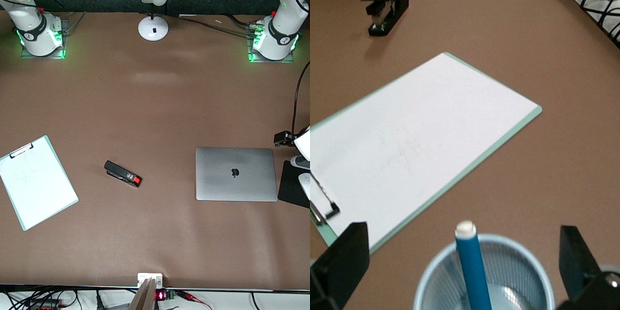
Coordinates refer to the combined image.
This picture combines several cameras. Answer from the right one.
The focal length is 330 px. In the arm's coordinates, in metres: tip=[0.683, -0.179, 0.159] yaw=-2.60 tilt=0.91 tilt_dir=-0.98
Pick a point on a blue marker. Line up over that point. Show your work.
Blue marker: pixel (471, 268)
Where the gripper would land: (481, 288)
Gap right in the image: about -0.005 m
Gap up in the image: about 0.009 m
Image right, in the arm's axes = (cos(yaw), sin(yaw)) = (cos(-2.60), sin(-2.60)) = (-0.857, -0.516)
Image up, in the arm's axes = (-sin(yaw), cos(yaw)) = (0.516, -0.857)
Move = gap right * image right + gap up * image up = -0.005 * (-0.857, -0.516) + 0.009 * (0.516, -0.857) = (0.009, -0.005) m
Target = tip + move = (0.683, -0.179) + (0.009, -0.005) = (0.692, -0.184) m
Length of the move = sqrt(0.009^2 + (-0.005)^2) = 0.010 m
Lined up before the move (within 0.02 m)? 0.010 < 0.02, so yes
